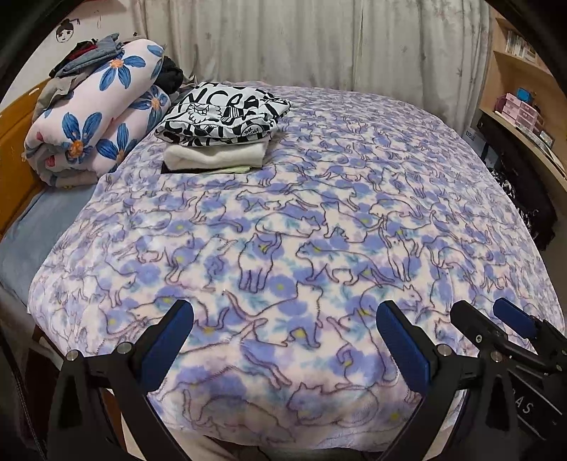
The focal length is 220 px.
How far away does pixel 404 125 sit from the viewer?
73.6cm

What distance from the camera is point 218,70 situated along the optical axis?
1069 mm

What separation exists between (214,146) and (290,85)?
1.080 metres

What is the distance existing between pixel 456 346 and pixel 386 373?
5.23 inches

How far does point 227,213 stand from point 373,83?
1.336 m

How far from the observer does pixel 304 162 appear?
0.524 metres

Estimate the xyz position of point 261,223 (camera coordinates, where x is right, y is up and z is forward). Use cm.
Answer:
(-3.7, 3.0, 38.6)

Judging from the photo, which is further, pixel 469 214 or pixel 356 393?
pixel 469 214

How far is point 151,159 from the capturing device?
55.1 centimetres

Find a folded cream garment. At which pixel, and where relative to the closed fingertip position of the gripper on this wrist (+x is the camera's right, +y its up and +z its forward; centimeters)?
(216,156), offset (-15.4, 23.4, 34.2)

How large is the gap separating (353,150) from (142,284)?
60.5cm

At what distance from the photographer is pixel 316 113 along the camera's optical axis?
2.353 ft

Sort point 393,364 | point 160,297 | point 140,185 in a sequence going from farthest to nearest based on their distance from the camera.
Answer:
point 140,185 > point 160,297 > point 393,364

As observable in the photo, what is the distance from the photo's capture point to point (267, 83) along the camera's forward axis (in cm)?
117.6

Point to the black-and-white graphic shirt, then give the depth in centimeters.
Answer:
[223,114], 46.9 centimeters

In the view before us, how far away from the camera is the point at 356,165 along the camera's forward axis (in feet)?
1.714

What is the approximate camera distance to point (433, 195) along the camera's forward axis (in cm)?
46.6

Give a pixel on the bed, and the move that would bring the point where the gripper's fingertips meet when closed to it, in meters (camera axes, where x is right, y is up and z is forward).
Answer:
[354, 220], offset (0.138, 0.074, 0.266)

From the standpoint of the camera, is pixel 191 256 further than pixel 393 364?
Yes

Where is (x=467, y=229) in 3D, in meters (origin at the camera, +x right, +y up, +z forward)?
(0.454, 0.028, 0.393)
